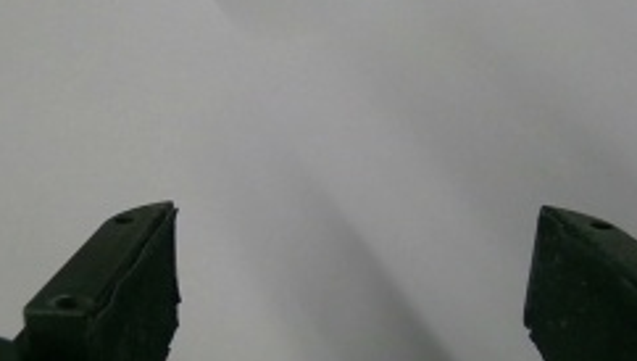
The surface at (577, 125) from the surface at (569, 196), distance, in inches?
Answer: 0.9 in
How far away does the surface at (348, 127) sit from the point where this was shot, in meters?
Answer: 0.177 m
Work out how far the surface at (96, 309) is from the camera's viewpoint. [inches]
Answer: 2.6 in
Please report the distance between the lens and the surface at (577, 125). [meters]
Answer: 0.166 m
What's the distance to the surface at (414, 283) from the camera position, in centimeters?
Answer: 15.7 cm
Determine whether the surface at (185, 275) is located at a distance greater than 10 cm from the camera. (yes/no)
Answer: yes
